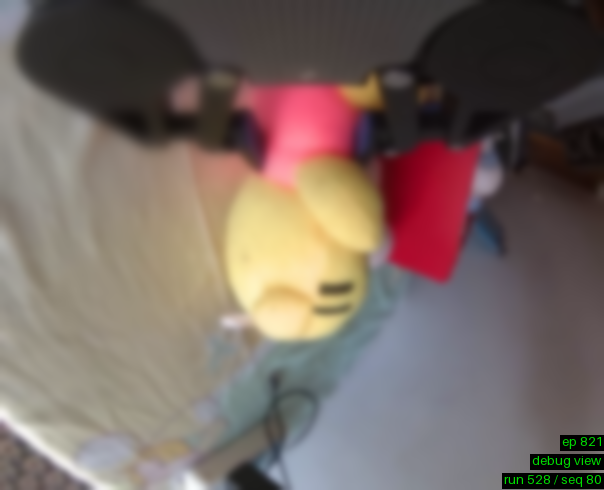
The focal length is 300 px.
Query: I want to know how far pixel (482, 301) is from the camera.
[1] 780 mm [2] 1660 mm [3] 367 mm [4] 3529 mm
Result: [1] 780 mm
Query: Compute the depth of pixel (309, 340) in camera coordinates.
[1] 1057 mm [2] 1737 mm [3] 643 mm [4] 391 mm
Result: [4] 391 mm
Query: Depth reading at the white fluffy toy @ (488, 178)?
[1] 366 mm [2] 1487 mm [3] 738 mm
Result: [1] 366 mm
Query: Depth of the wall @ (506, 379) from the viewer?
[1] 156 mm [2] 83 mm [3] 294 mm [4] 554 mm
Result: [4] 554 mm
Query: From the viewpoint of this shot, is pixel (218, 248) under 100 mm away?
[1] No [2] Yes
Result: [1] No
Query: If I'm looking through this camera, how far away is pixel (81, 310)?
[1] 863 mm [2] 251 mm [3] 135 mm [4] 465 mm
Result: [3] 135 mm
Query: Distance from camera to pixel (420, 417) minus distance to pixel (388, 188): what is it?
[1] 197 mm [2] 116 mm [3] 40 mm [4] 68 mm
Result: [1] 197 mm
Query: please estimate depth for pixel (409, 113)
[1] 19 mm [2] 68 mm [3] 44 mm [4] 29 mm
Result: [2] 68 mm
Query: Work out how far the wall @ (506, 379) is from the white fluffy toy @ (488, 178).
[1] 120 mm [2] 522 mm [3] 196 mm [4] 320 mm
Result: [2] 522 mm
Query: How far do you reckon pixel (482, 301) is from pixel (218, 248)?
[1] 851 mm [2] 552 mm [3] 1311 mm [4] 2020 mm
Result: [1] 851 mm
